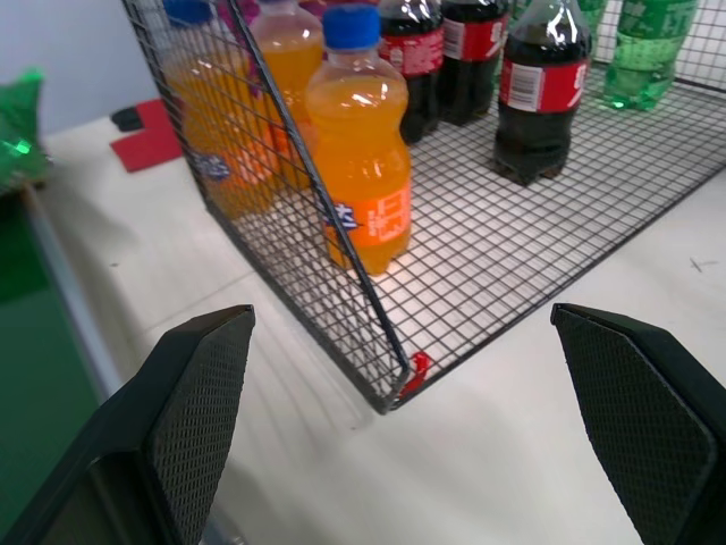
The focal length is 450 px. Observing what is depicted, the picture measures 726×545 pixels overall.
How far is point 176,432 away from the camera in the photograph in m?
0.064

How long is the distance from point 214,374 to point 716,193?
40.5 centimetres

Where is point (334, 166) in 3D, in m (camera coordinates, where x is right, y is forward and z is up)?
(-0.017, 0.260, 0.063)

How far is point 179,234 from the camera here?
1.201ft

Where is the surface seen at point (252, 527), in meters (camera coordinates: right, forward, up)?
(-0.050, 0.201, -0.115)

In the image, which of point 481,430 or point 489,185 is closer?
point 481,430

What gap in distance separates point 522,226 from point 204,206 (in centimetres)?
26.6

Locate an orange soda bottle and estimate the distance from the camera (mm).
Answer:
(360, 142), 248 mm

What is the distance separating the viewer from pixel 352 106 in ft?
0.772

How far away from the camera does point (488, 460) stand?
0.700 feet

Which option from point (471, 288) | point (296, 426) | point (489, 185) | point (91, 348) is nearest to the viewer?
point (91, 348)

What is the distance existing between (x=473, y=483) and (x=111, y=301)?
267mm

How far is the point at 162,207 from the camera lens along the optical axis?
397 millimetres

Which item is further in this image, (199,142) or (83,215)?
(83,215)

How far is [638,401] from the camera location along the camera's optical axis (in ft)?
0.239

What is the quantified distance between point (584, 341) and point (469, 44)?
0.375 m

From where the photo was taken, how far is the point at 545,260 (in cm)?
30.6

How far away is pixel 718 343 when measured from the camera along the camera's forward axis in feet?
0.812
